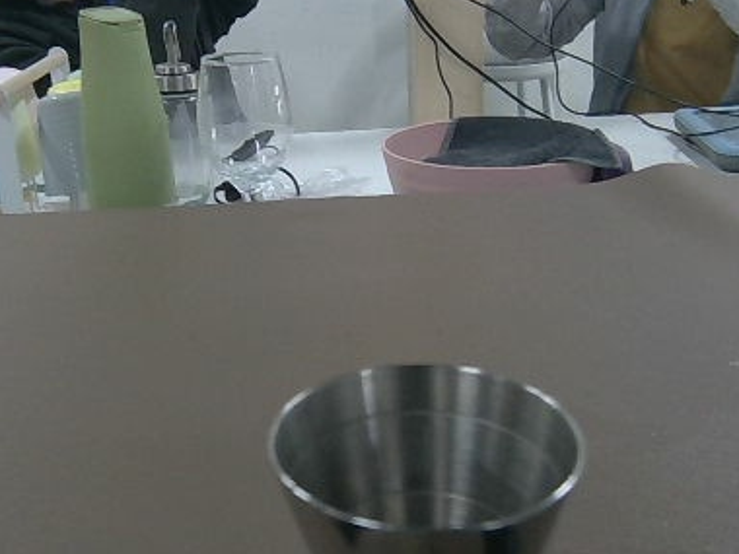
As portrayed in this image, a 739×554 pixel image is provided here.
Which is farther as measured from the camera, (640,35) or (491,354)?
(640,35)

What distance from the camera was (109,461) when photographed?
0.344m

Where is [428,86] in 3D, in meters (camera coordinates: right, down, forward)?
(0.080, -0.259, 1.233)

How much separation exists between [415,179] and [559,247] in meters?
0.246

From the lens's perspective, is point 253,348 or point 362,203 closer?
point 253,348

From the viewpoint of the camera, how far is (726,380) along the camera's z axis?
15.45 inches

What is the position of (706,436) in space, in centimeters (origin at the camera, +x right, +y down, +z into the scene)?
(12.8, 6.1, 35.2)

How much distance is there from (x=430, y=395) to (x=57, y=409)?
0.267m

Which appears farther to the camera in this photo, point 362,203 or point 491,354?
point 362,203

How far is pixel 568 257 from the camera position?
53.1cm

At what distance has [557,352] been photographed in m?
0.419

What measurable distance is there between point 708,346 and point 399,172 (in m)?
0.409

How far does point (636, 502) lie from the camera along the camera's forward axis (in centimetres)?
31.4

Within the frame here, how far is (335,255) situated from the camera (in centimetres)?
54.5

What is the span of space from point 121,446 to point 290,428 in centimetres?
22.6

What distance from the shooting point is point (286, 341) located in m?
0.439

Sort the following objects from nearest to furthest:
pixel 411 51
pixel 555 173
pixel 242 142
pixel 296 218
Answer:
pixel 296 218, pixel 242 142, pixel 555 173, pixel 411 51

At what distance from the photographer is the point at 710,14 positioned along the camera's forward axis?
1.449 metres

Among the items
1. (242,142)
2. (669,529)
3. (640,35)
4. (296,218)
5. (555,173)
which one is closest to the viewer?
(669,529)

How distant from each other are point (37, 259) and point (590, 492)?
374 millimetres

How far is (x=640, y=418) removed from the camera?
36.5cm

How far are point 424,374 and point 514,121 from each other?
77.6 centimetres

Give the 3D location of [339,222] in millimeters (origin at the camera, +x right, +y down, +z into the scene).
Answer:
(-20, -36, 604)
